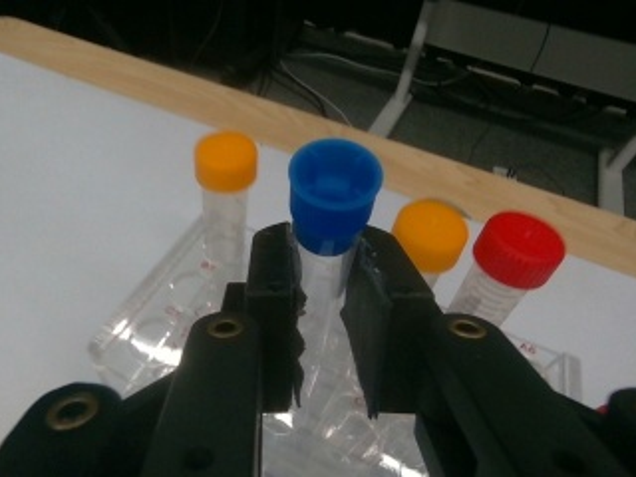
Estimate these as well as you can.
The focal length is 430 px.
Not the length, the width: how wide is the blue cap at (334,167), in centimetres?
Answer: That'd be about 1.2 cm.
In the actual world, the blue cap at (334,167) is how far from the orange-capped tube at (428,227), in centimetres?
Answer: 6.8 cm or so.
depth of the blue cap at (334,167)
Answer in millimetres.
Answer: 65 mm from the camera.
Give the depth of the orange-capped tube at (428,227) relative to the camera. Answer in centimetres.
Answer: Estimated at 12.3 cm.
